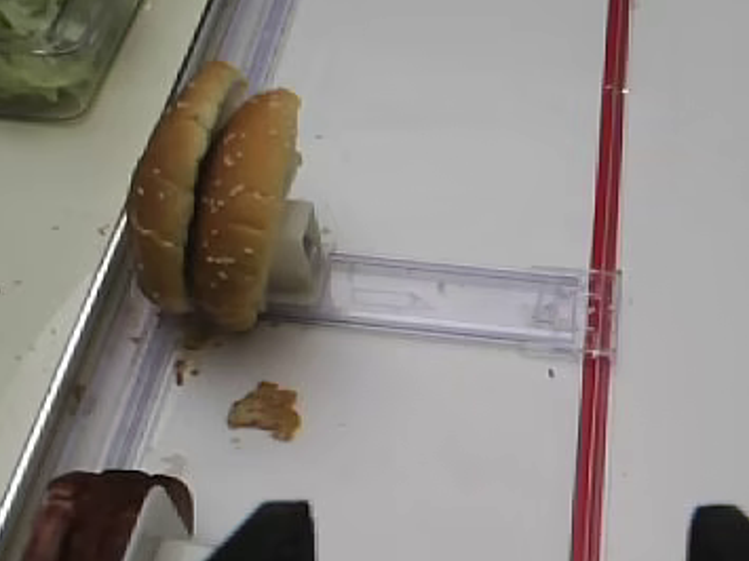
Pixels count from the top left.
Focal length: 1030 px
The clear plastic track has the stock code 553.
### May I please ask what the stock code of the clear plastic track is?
The stock code of the clear plastic track is 553.

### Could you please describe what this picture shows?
Two seeded bun pieces stand on edge against a whitish block in a clear plastic track on a white surface, with crumbs nearby and a container of leafy greens at the top left.

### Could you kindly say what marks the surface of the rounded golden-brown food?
Scattered pale seeds

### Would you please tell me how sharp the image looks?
The image is somewhat soft and lacks fine detail.

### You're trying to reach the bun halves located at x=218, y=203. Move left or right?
Going by the photo, left.

